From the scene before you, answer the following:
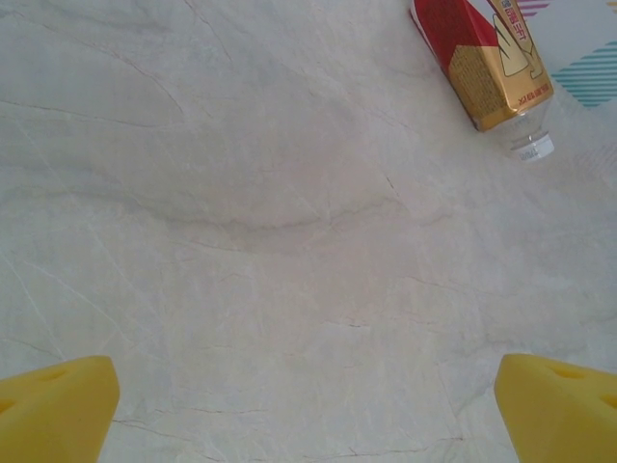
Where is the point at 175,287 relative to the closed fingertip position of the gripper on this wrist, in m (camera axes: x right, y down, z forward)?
(-0.071, -0.005, 0.115)

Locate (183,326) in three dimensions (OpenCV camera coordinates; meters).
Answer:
(-0.065, 0.051, 0.206)

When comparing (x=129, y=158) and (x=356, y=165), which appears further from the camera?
(x=356, y=165)

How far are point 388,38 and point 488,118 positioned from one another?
11.4 cm

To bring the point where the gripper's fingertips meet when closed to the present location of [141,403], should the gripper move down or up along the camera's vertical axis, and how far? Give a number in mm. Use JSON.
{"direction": "down", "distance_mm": 51}

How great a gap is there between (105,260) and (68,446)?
0.134 metres

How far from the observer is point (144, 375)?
192 millimetres

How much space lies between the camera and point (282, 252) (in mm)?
243

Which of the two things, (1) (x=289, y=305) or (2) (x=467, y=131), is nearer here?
(1) (x=289, y=305)

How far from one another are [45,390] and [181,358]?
13.7cm

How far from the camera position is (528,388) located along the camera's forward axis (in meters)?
0.081

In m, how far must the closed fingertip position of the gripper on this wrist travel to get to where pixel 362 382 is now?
0.175

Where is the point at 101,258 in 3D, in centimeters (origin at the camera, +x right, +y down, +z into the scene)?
(-10.4, 1.3, 19.4)

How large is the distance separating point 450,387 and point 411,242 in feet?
0.373

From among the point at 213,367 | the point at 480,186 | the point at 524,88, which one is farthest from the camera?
the point at 480,186

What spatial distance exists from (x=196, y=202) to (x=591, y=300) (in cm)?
42.4

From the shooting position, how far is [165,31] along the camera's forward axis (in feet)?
0.771

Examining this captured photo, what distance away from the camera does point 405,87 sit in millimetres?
329

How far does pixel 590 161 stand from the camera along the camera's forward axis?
0.464 metres

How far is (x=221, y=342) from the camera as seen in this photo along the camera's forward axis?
213 millimetres

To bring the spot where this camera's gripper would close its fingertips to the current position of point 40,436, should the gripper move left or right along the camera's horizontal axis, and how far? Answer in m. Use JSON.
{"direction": "left", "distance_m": 0.048}

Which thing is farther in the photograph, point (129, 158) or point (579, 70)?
point (579, 70)

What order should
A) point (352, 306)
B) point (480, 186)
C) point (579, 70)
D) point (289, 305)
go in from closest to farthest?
point (289, 305), point (352, 306), point (480, 186), point (579, 70)

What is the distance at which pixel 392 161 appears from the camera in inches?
12.00

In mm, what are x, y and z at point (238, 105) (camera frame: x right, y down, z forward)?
(-42, -84, 249)

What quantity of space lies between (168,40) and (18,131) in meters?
0.102

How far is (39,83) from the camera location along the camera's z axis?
196mm
